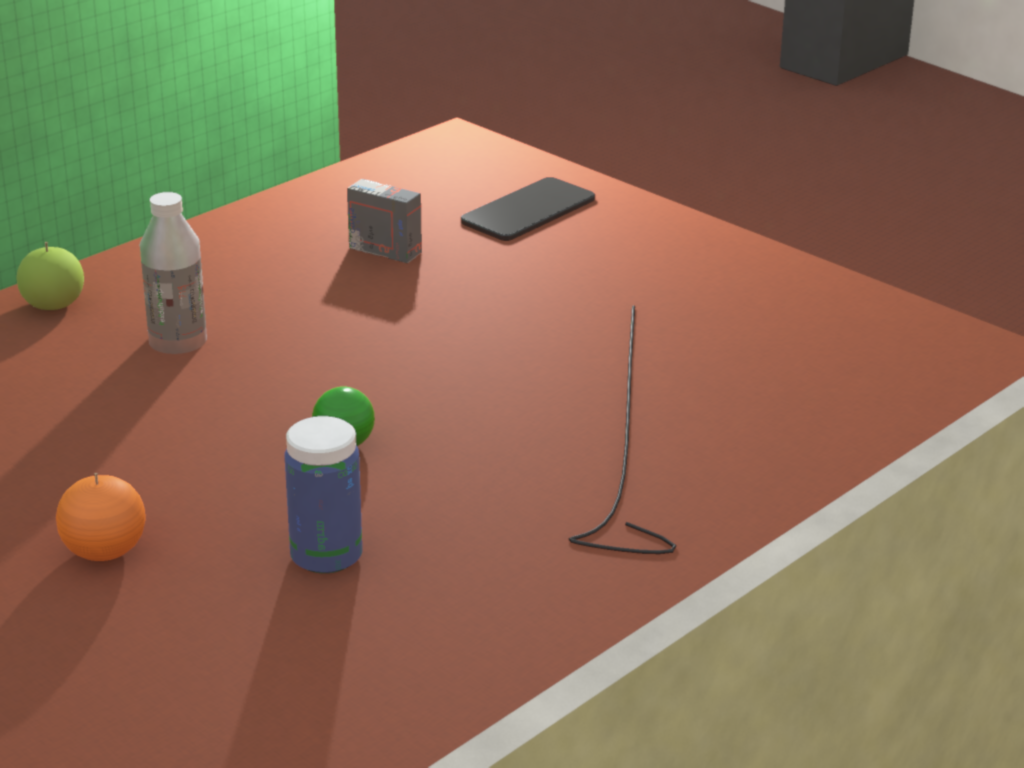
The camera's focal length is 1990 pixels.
Which is at a greater distance from the camera, the jar near [323, 494] or the box near [384, 220]?
the box
Which is at a greater distance from the camera, the bottle near [172, 279] or the phone near [527, 208]?
the phone
Which is at a greater distance from the camera, the spot at pixel [394, 224] or the spot at pixel [189, 93]?
the spot at pixel [189, 93]
